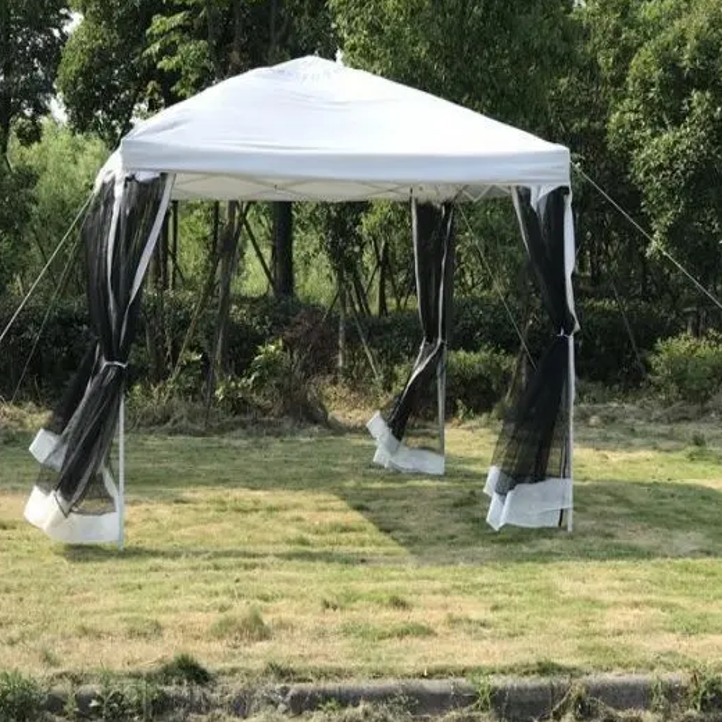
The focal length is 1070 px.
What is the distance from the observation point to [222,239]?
10944 millimetres

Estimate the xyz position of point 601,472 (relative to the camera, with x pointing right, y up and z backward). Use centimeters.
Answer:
(187, -87, -840)

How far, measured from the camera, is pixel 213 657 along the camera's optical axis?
3.98 m

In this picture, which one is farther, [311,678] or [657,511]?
[657,511]

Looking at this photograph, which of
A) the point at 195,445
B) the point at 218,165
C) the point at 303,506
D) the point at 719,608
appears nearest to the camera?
the point at 719,608

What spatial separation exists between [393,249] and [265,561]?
901cm

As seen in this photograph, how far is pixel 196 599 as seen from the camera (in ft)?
15.5

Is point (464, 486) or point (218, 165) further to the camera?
point (464, 486)

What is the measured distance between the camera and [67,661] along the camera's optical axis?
371 centimetres

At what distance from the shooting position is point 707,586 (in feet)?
17.0

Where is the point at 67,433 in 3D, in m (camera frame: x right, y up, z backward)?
(-1.60, -0.40, -5.81)

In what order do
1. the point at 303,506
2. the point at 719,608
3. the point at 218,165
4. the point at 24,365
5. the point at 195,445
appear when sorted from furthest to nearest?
the point at 24,365
the point at 195,445
the point at 303,506
the point at 218,165
the point at 719,608

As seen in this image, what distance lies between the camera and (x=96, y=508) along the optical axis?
5536 millimetres

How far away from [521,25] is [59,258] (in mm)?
6490

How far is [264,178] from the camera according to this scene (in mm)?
5959

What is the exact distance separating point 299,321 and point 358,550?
6797mm

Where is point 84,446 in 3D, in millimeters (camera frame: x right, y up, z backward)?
(-1461, -450, -5640)

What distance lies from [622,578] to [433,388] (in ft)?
11.9

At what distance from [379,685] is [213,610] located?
1.05 meters

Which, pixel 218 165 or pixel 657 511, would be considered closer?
pixel 218 165

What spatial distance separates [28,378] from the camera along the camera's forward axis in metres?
11.8

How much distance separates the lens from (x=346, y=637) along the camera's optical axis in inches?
169

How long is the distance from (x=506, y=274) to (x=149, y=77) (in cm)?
598
